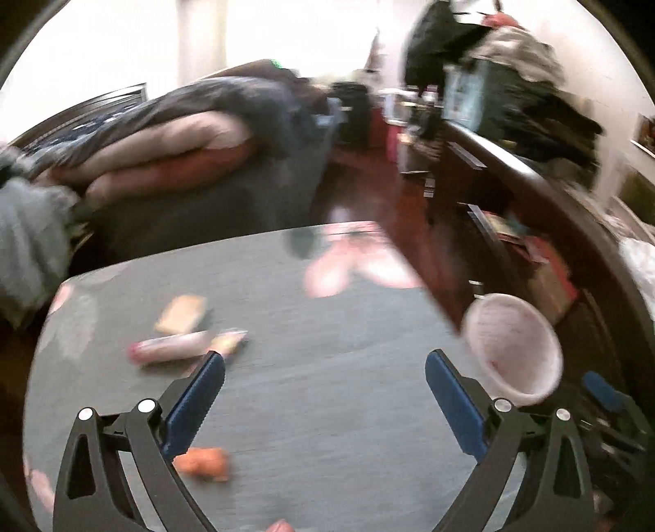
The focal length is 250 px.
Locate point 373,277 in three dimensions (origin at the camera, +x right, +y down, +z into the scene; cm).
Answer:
(6.1, -0.5, 30.4)

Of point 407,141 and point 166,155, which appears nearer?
point 166,155

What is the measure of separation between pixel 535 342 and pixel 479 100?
2.826 feet

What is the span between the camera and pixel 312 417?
184mm

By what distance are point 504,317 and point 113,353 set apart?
655mm

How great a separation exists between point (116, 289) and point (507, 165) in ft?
3.192

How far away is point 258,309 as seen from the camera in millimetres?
263

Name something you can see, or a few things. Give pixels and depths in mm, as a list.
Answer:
- long pink wrapper [172,353]: 194 mm
- grey flower-print worktop [328,409]: 189 mm
- tan flat packet [180,314]: 228 mm
- orange scrap [203,460]: 131 mm
- yellowish wrapper [231,343]: 220 mm

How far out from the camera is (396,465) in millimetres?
153

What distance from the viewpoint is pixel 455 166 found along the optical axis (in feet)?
3.141

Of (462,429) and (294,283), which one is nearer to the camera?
(462,429)

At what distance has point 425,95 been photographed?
1224mm

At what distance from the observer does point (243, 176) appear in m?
0.489

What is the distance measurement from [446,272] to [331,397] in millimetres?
1060

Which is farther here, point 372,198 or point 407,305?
point 372,198

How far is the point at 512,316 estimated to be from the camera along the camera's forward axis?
0.408 meters

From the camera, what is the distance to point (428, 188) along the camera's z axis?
1690 mm

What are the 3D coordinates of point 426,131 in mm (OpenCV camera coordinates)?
(676, -986, 1333)
